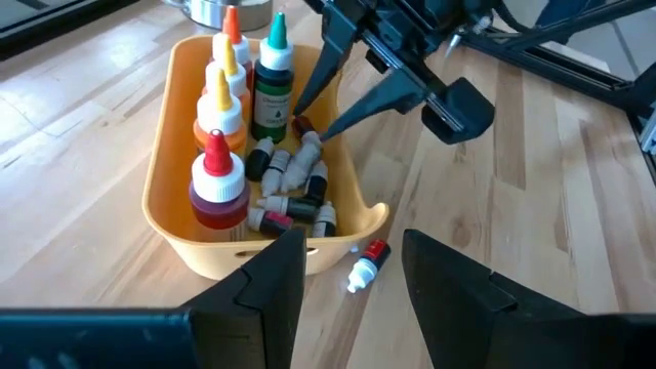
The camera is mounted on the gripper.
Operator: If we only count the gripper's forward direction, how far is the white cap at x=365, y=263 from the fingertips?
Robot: That'd be 12.3cm.
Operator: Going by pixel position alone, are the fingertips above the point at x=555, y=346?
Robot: Yes.
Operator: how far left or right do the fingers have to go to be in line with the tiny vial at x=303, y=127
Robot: Should be 3.6cm to the left.
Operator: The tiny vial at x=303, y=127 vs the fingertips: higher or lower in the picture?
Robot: The tiny vial at x=303, y=127 is higher in the picture.
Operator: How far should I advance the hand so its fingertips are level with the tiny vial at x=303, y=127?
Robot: 22.8cm forward.
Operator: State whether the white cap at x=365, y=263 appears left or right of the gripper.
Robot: Right, that's it.
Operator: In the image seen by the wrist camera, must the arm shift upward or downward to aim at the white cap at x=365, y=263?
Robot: Nudge it down.
